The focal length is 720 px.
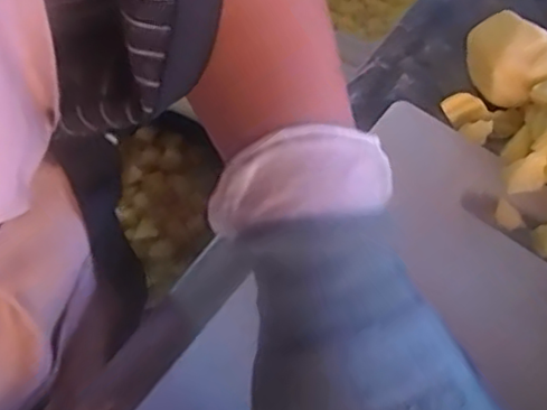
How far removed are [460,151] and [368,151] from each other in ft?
0.619

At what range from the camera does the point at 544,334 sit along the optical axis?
394 millimetres

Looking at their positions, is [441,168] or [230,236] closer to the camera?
[230,236]

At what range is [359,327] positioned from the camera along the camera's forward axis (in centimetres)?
24.2

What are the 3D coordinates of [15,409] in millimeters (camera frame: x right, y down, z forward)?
(-124, 99, 365)

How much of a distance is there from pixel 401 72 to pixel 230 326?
216 millimetres

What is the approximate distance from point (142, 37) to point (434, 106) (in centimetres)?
28.9

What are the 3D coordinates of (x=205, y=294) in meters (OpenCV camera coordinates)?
(-0.037, 0.049, 0.404)

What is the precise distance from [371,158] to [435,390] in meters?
0.089

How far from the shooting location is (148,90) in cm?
22.8

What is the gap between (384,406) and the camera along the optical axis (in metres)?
0.230

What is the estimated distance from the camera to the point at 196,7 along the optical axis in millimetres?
212

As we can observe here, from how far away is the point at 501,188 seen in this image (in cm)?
43.2

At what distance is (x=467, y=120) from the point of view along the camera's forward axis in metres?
0.445

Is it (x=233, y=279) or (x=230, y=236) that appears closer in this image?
(x=230, y=236)

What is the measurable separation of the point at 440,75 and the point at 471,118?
47mm

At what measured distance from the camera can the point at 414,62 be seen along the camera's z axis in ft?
1.594

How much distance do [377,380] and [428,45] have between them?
318mm

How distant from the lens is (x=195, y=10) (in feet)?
0.697

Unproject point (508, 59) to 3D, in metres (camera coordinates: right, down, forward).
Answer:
(0.146, -0.090, 0.436)
